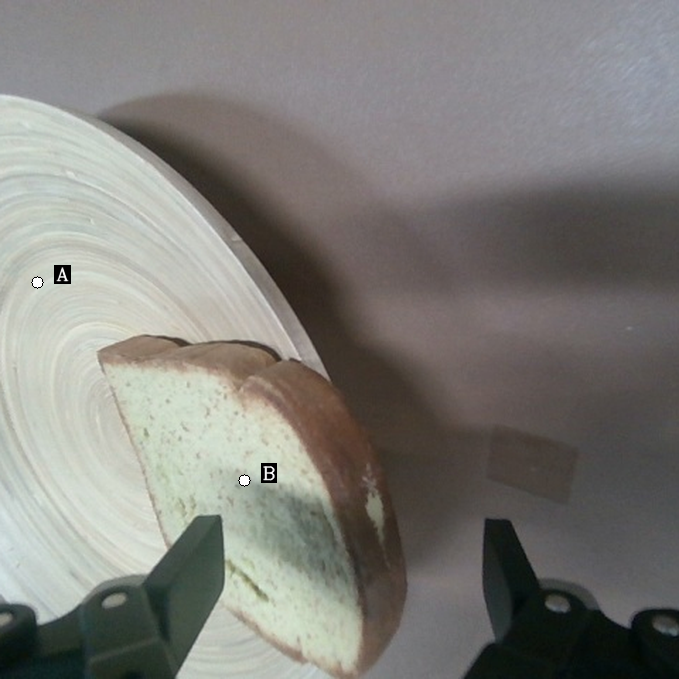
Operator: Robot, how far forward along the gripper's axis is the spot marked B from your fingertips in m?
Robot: 0.010
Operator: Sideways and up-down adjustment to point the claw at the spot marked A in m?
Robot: 0.154 to the left, 0.077 up
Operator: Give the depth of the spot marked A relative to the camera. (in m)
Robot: 0.252
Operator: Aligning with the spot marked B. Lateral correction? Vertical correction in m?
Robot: 0.036 to the left, 0.015 up
